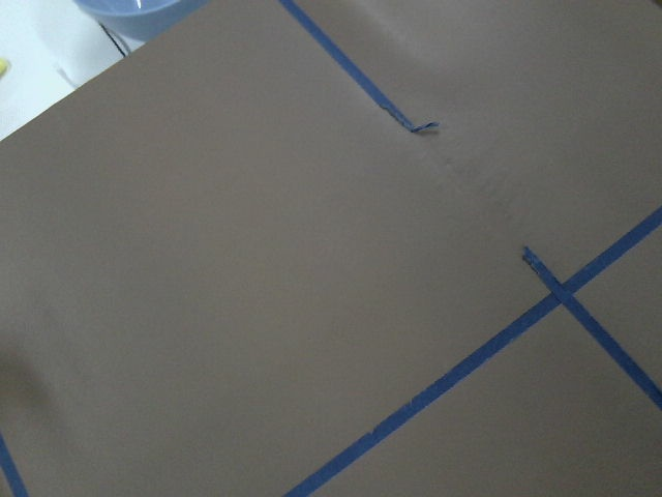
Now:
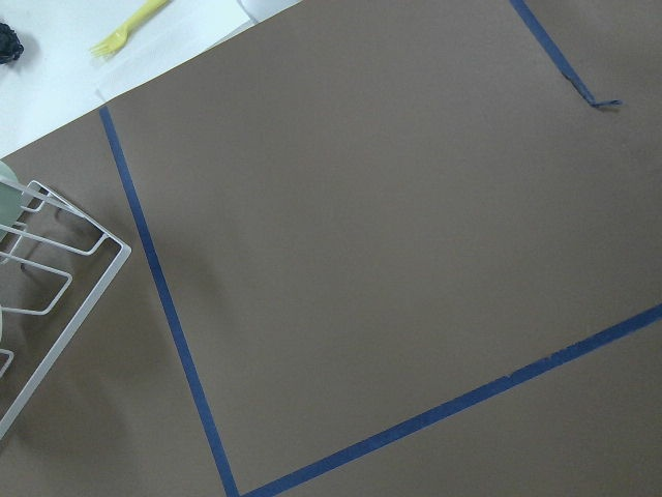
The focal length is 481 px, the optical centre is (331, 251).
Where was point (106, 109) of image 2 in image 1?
out of view
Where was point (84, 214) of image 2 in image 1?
out of view
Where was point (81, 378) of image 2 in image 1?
out of view
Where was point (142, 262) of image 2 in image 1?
out of view
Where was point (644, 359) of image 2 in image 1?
[536, 344]
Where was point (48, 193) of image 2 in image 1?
out of view
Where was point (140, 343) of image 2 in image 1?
out of view
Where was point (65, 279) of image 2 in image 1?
out of view
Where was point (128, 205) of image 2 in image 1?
out of view
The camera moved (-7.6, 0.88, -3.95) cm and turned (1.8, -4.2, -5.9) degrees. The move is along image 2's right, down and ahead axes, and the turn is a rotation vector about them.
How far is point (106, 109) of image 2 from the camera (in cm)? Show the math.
Match in image 1: out of view, so can't triangulate
Estimated depth ≈ 49.4 cm
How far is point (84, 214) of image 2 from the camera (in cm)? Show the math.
Match in image 1: out of view, so can't triangulate
Estimated depth ≈ 45.7 cm
